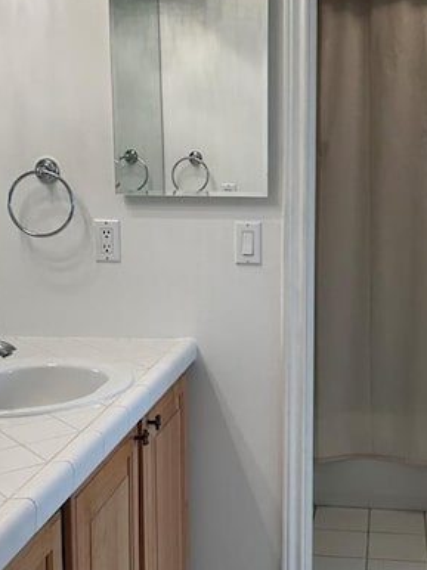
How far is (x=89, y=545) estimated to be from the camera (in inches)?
59.3

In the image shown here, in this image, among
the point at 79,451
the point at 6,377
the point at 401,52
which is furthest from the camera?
the point at 401,52

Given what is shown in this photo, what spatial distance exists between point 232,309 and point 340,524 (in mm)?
1215

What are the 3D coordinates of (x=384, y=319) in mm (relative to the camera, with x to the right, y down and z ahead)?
(666, 135, 2998)

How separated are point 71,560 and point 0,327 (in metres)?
1.02

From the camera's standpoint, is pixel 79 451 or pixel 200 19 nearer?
pixel 79 451

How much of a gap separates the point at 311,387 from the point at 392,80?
1.28m

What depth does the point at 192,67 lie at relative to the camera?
2101 millimetres

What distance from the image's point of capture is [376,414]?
3047 millimetres

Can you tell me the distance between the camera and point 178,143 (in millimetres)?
2133

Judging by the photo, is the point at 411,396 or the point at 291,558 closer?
the point at 291,558

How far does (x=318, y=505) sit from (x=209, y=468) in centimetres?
101

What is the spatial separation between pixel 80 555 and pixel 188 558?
0.91m

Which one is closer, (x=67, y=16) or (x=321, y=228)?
(x=67, y=16)

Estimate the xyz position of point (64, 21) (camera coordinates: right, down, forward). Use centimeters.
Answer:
(-39, -70, 214)

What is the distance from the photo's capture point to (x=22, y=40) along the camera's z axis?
2178mm

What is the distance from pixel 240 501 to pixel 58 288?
79 centimetres

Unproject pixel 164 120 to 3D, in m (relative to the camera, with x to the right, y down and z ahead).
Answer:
(-0.13, -0.44, 2.13)

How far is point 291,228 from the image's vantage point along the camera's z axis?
2.09m

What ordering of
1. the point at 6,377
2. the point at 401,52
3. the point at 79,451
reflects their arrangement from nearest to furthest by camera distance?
the point at 79,451
the point at 6,377
the point at 401,52

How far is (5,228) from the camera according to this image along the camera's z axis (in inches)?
89.3

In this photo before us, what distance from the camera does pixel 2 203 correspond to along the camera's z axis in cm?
226

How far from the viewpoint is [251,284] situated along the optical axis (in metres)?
2.16
